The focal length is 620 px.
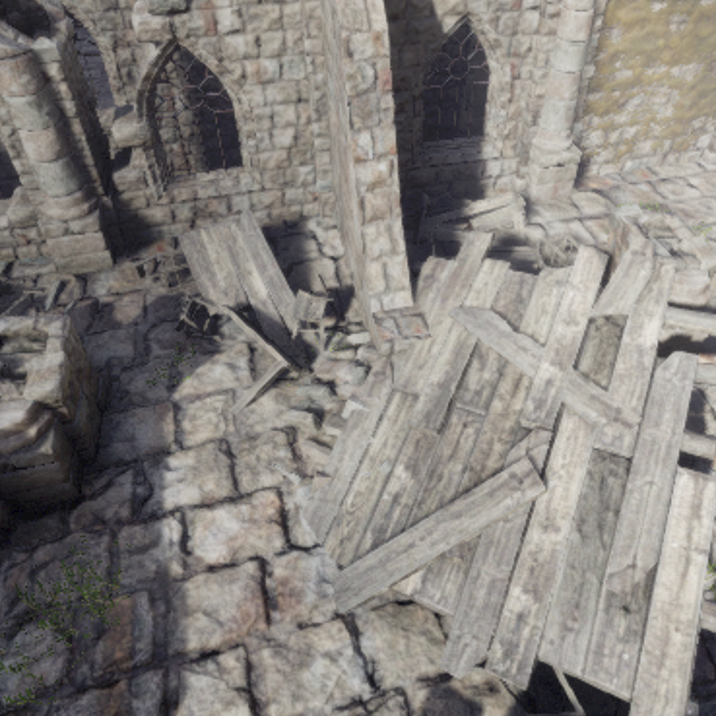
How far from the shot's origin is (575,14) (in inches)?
419

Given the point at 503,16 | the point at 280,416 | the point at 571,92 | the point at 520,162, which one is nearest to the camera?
the point at 280,416

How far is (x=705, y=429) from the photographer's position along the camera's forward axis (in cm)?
966

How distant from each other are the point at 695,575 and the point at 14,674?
25.3ft

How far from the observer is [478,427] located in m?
8.84

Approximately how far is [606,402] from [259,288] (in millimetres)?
6338

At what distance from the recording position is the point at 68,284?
1238 cm

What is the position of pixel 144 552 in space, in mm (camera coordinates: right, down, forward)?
(-2745, 2428, 8933)

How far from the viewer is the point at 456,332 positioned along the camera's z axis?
962 cm

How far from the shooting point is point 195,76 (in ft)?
47.3

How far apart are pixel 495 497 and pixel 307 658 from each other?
2875 mm

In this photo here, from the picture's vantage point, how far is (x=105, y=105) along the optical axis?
17.5m

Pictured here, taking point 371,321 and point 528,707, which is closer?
point 528,707

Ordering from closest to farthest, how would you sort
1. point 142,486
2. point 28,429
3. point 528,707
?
point 528,707
point 28,429
point 142,486

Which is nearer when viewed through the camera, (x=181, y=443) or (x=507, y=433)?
(x=507, y=433)

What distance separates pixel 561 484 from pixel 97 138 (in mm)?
10182

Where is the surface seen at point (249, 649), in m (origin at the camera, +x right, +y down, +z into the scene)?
(-1.23, 3.31, 8.12)

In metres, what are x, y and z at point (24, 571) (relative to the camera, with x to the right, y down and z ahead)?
(-4.20, 2.59, 8.85)

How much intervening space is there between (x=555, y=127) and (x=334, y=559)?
374 inches

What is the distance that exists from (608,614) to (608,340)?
3.49 meters

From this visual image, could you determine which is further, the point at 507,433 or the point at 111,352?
the point at 111,352

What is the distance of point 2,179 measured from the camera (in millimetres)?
15241

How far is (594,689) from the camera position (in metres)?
7.63
